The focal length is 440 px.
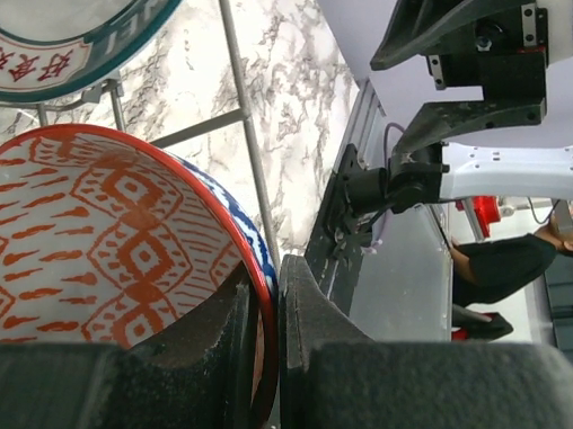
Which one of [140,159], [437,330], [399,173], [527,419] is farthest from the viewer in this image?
[437,330]

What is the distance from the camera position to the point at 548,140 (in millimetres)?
825

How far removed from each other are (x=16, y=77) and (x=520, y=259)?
6.596 feet

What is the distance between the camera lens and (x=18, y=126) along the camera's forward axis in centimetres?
27.1

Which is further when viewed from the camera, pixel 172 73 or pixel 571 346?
pixel 571 346

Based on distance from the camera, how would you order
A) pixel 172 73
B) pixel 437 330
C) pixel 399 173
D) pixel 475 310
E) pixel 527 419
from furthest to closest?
pixel 475 310, pixel 437 330, pixel 399 173, pixel 172 73, pixel 527 419

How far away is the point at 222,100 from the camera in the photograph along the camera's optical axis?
0.453 m

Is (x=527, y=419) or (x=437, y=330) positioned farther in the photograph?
(x=437, y=330)

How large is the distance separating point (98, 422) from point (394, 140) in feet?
3.012

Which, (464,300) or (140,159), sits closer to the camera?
(140,159)

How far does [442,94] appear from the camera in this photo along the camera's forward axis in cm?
82.9

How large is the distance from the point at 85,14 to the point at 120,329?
0.125m

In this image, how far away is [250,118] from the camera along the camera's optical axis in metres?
0.194

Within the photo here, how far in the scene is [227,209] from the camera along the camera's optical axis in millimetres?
117

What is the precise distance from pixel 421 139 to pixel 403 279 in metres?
0.486

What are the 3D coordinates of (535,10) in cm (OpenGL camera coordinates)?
(18.6, 15.2, -32.3)

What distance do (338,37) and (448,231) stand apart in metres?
0.677

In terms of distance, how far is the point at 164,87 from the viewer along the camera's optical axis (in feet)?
1.261

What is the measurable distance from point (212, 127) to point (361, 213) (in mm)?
469

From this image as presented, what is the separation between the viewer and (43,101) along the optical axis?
163 millimetres

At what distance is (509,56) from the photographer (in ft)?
1.146

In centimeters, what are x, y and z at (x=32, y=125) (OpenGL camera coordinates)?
(-16.1, 5.6, -27.9)

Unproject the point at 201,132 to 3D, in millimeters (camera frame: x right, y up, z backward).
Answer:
(-39, 38, -203)
